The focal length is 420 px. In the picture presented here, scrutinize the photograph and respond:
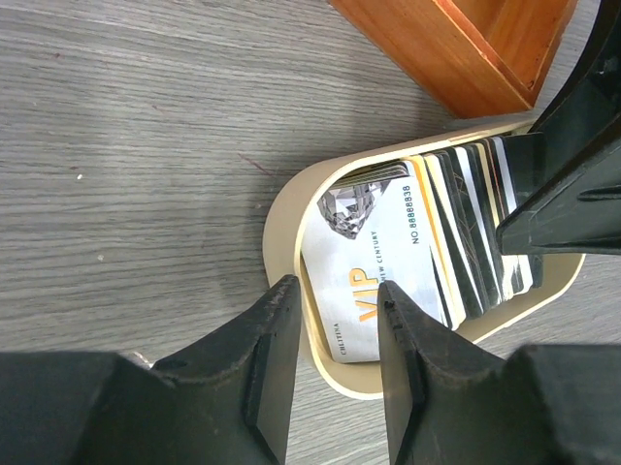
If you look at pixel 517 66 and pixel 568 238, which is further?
pixel 517 66

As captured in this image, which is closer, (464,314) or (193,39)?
(193,39)

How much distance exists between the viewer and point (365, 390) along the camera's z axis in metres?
0.171

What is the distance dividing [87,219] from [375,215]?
0.108 meters

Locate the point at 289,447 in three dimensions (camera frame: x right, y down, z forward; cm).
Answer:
(-1.0, 10.7, 20.9)

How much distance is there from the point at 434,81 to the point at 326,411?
0.584 ft

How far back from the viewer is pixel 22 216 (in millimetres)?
149

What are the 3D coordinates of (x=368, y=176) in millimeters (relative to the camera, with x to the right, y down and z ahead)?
(23, -22, 168)

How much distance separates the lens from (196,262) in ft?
0.581

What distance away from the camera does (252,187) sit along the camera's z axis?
0.603 feet

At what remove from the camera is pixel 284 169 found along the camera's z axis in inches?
7.47

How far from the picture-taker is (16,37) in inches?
5.60

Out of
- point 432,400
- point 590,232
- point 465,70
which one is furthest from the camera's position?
point 465,70

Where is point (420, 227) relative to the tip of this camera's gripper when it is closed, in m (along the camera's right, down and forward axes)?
(0.037, -0.021, 0.027)

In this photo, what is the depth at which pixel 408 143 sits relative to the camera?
0.180 meters

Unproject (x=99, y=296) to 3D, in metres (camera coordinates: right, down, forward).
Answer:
(-0.079, 0.024, 0.162)

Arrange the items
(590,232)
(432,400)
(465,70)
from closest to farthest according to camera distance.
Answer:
(432,400) → (590,232) → (465,70)

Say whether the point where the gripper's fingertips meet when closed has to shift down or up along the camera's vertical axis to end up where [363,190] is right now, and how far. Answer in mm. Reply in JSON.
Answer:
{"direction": "up", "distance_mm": 36}

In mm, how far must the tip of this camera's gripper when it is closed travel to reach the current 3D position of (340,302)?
35

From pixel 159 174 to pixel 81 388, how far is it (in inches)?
5.65

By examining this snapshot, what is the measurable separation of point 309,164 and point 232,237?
0.159 ft

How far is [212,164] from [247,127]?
0.022 metres

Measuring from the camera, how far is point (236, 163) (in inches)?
7.07

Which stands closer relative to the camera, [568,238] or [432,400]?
[432,400]

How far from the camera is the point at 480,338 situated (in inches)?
7.77

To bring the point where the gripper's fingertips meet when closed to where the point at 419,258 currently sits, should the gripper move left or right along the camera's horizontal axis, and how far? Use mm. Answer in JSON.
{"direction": "right", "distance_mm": 38}

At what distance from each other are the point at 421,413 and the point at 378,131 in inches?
6.62
